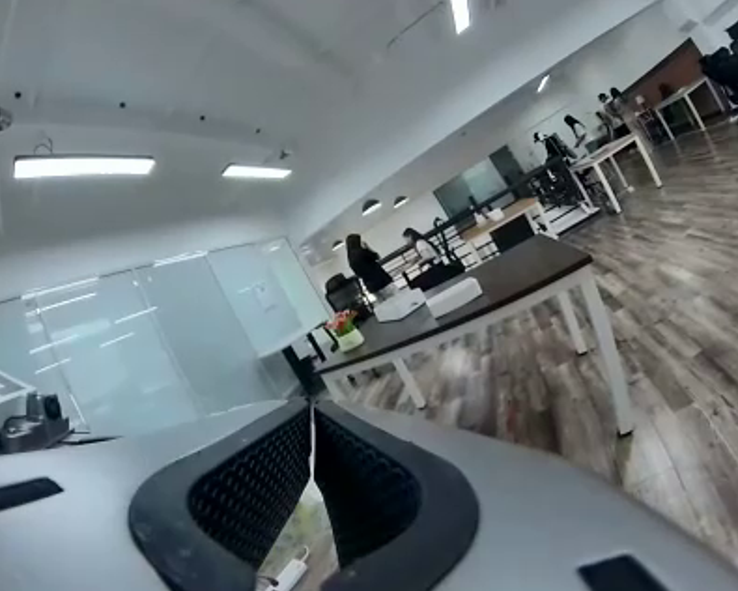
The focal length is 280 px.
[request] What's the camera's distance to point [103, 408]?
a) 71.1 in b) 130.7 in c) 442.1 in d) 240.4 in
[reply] a
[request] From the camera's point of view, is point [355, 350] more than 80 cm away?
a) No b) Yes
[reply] b
